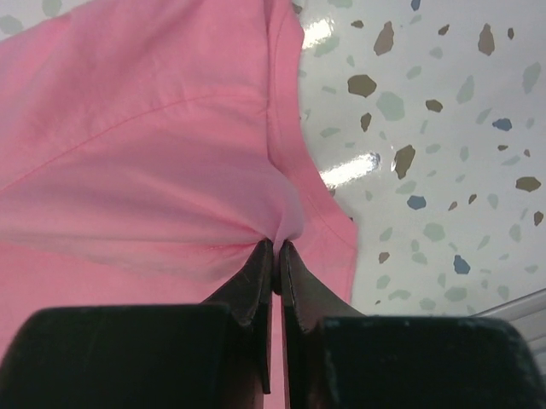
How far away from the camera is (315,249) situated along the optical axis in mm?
272

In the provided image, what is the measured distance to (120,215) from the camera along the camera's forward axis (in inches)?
8.49

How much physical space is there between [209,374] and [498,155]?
29.9cm

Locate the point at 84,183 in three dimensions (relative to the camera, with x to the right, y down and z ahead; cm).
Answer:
(-12.9, -1.7, 22.0)

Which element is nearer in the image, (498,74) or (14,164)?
(14,164)

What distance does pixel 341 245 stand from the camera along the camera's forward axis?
0.271 meters

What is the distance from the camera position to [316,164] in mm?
258

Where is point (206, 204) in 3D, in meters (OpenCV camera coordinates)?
(-0.046, -0.003, 0.213)

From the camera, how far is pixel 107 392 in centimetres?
2.9

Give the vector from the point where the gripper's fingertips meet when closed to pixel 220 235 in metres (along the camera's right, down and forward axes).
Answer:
(-0.036, -0.002, 0.063)

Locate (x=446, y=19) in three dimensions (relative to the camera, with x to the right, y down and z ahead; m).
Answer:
(0.117, -0.134, 0.233)

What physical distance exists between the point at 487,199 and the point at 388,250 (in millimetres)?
90

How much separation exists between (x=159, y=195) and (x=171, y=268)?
0.181 ft

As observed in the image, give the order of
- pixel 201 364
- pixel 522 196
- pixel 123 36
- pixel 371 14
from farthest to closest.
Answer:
pixel 522 196 > pixel 371 14 > pixel 123 36 > pixel 201 364

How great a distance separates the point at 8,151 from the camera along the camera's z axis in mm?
216

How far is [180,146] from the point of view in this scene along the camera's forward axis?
0.748 ft

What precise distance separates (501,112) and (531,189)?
0.235ft

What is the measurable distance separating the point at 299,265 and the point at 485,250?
0.799 feet

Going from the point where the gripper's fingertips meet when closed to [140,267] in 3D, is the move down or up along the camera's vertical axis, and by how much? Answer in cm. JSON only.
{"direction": "down", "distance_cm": 2.4}

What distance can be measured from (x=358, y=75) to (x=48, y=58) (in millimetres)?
206

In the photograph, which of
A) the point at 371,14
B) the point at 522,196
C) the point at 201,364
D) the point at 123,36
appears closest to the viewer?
the point at 201,364

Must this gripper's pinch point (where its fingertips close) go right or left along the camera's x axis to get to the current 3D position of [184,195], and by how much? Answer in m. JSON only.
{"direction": "left", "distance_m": 0.060}

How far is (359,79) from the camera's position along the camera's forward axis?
24.2cm

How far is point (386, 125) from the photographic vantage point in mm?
252

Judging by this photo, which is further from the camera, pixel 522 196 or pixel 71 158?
pixel 522 196

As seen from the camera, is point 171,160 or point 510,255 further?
point 510,255

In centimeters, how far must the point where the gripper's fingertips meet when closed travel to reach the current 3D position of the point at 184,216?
8.9
